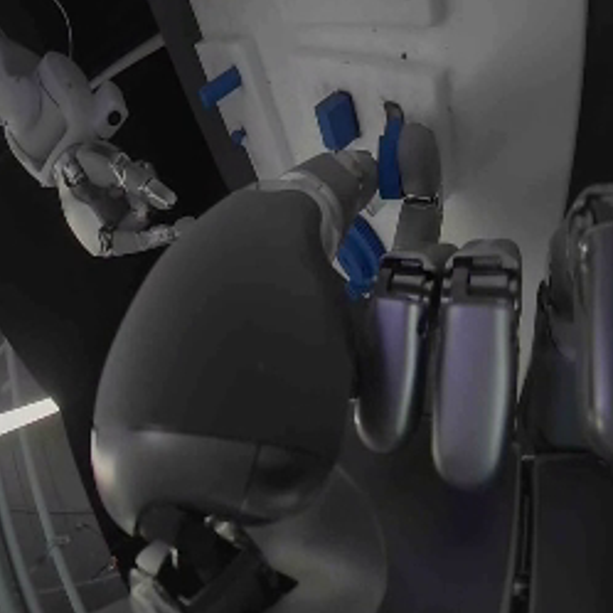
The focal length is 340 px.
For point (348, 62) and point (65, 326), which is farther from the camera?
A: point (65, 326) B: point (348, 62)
A: point (65, 326)

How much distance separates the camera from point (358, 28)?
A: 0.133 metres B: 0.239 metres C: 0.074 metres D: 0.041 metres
A: 0.133 metres

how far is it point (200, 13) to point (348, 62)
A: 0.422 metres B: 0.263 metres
B: 0.263 metres

